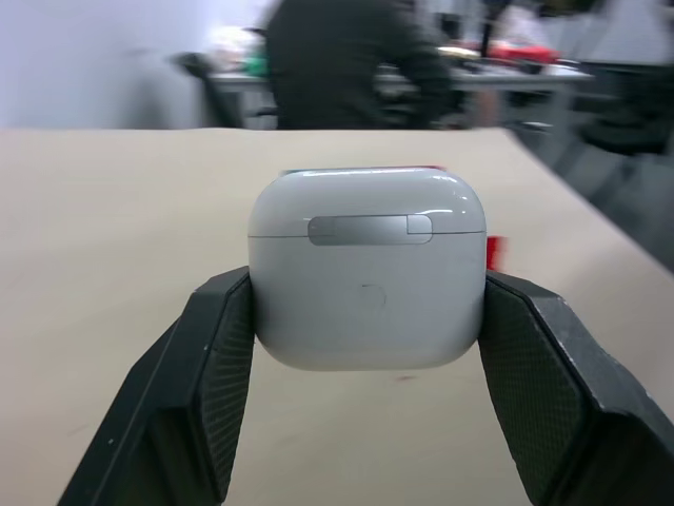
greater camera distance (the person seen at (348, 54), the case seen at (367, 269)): person
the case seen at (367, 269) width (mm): 51
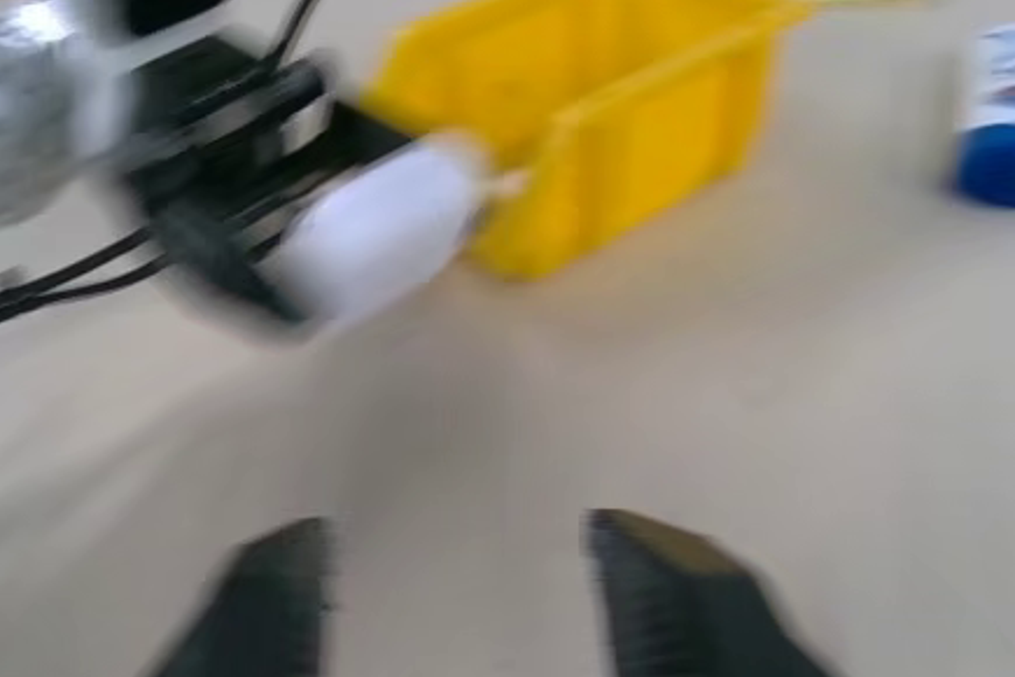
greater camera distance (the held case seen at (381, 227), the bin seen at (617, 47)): bin
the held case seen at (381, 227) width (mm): 32
